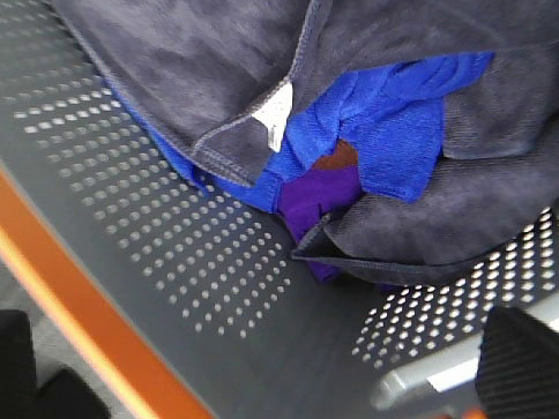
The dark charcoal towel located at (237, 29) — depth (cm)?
31.1 centimeters
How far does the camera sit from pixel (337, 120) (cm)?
32.1 centimeters
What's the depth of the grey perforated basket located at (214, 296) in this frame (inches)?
13.1 inches
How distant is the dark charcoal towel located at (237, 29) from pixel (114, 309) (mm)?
163 millimeters
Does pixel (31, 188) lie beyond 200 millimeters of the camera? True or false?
True
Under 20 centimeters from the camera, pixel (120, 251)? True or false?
False
